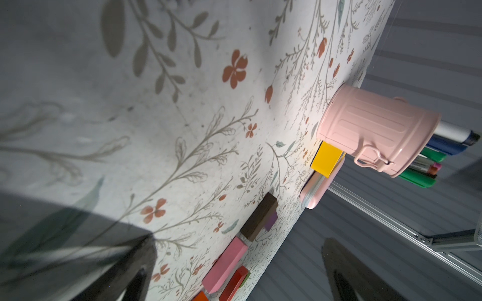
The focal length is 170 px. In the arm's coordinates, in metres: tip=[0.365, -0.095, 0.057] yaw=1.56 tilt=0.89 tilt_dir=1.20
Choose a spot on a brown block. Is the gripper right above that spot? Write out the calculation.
Brown block: at (259, 217)
Going straight down, the gripper lands at: (197, 203)
Gap right in the image ≈ 0.067 m
Gap up in the image ≈ -0.102 m
Image right, in the arm's axes = (cos(yaw), sin(yaw)) = (cos(1.56), sin(1.56)) = (0.011, 1.000)
Image up, in the arm's axes = (-sin(yaw), cos(yaw)) = (-1.000, 0.011)
Move = gap right · image right + gap up · image up = 0.067 · (0.011, 1.000) + (-0.102) · (-1.000, 0.011) = (0.103, 0.066) m
Goal = tip + move = (0.365, -0.095) + (0.103, 0.066) = (0.468, -0.029) m
Distance to move = √(0.103² + 0.066²) = 0.122 m
Lined up (within 0.02 m)? 0.122 ≥ 0.02, so no
